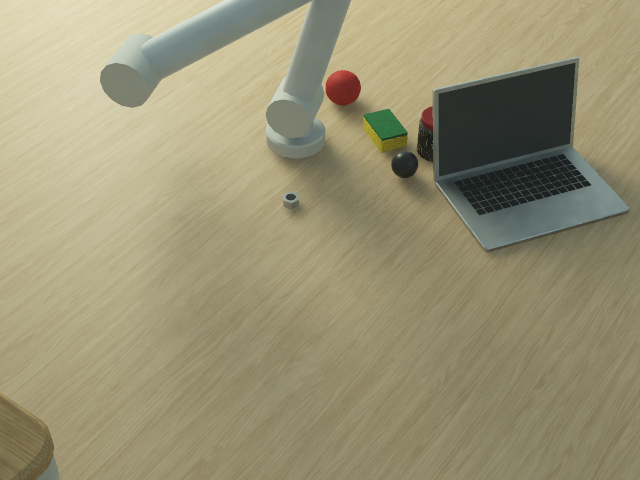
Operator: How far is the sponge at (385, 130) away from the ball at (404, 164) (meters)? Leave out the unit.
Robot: 0.13
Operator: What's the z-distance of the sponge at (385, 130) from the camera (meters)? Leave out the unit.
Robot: 2.18
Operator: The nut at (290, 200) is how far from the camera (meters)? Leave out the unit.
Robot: 2.04
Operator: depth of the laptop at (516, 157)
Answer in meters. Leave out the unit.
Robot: 2.14
